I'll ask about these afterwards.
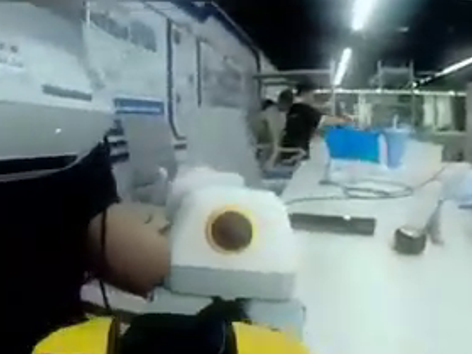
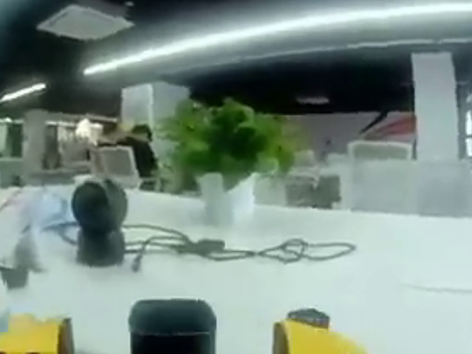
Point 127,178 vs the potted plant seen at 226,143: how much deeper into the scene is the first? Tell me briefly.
Looks like 235.6 centimeters.
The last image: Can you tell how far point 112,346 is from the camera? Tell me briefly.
About 29.2 centimeters from the camera.
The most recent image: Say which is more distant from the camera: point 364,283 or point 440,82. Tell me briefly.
That would be point 440,82.
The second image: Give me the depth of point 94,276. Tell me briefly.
About 47.3 centimeters from the camera.
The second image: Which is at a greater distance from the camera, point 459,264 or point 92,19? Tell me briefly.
Point 92,19 is more distant.
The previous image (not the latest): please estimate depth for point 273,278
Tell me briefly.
Roughly 19.8 centimeters.
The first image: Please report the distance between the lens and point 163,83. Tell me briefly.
283.9 centimeters from the camera.
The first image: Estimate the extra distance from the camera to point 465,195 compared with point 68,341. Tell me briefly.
Something like 62.2 centimeters.
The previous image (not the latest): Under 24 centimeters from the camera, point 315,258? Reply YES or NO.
NO
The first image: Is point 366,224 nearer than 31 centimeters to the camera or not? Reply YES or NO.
NO
